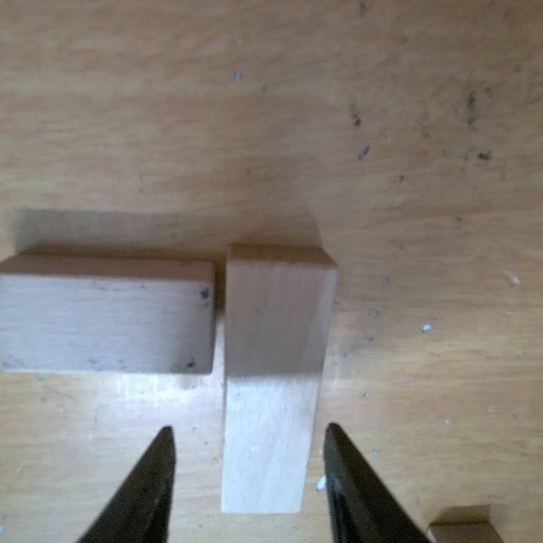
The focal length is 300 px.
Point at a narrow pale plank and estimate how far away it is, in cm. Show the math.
Position in the image: (76, 313)
Endpoints: (95, 370), (97, 258)
Apparent size = sqrt((97 - 95)^2 + (370 - 258)^2) = 112 px
Real size ≈ 3.0 cm
Distance = focal length * real size / apparent size = 300 * 3.0 / 112 = 8.0 cm
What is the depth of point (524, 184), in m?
0.088
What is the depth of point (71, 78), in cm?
7.5
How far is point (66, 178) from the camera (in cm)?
8.2
